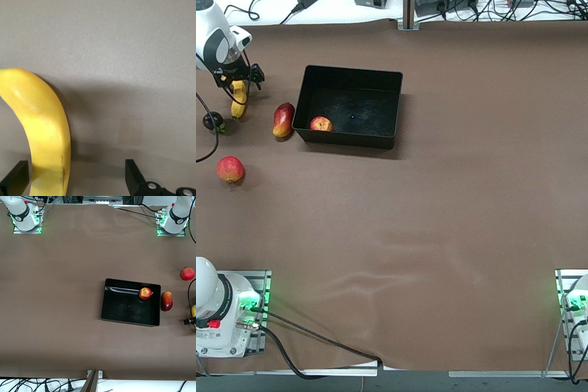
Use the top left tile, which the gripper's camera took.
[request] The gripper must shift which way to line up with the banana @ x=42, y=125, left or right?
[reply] Measured against the claw, the banana @ x=42, y=125 lies left.
